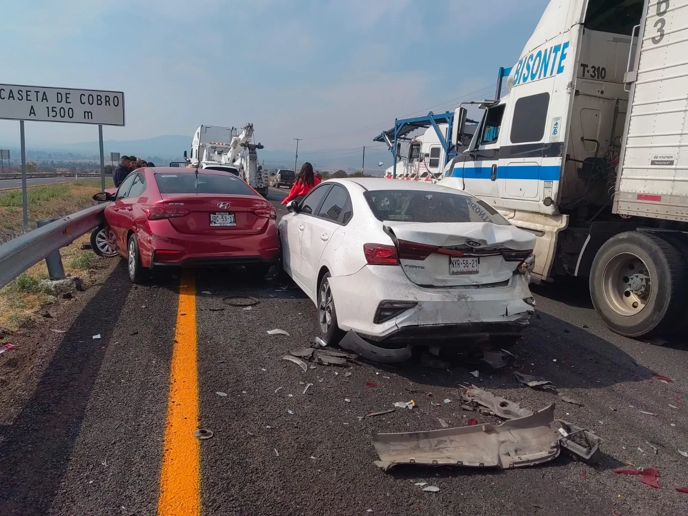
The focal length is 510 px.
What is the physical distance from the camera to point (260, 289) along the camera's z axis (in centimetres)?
688

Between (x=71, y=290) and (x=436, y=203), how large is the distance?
472 centimetres

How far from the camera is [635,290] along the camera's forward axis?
5793mm

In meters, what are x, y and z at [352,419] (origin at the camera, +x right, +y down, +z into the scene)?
(0.06, 1.10, 3.45)

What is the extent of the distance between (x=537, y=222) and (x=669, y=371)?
307 cm

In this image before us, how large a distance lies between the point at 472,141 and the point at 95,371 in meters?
7.01

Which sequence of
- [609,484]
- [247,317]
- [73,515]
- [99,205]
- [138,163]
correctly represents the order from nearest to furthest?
1. [73,515]
2. [609,484]
3. [247,317]
4. [99,205]
5. [138,163]

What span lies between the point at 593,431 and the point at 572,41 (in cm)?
527

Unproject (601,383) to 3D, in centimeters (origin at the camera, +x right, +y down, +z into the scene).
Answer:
(217, 106, 429)

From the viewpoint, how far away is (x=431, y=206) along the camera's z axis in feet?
15.7

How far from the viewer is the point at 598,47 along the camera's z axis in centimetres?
679

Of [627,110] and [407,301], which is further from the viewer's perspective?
[627,110]

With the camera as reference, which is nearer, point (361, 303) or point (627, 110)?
point (361, 303)

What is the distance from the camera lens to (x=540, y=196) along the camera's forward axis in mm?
7188

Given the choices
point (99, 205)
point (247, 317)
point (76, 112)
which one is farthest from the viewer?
point (76, 112)

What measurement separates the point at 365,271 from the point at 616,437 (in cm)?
211

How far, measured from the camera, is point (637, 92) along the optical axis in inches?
226

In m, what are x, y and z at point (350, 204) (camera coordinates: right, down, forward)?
(0.06, -0.51, 4.94)

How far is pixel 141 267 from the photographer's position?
21.7 ft

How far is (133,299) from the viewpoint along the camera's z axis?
6.10 m

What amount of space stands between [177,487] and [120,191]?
6605mm

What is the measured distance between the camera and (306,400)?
3695 mm

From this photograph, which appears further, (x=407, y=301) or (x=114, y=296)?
(x=114, y=296)
